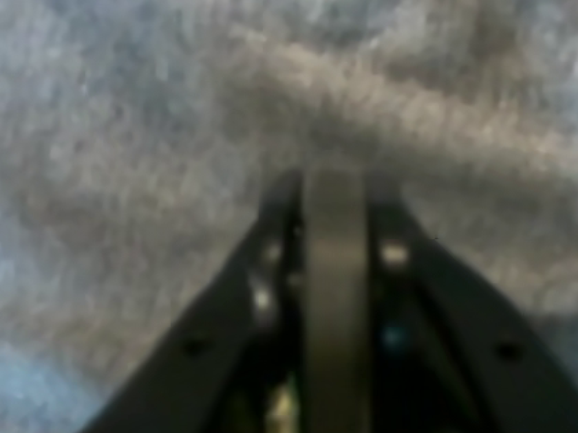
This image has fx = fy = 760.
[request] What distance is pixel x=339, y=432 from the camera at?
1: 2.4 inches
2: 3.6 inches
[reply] 2: 3.6 inches
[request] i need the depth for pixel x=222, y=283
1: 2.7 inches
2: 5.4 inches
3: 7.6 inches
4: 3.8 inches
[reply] 4: 3.8 inches
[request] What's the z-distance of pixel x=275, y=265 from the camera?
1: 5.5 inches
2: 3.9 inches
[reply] 2: 3.9 inches
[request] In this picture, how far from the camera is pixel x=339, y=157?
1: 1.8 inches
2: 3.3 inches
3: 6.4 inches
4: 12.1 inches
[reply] 3: 6.4 inches
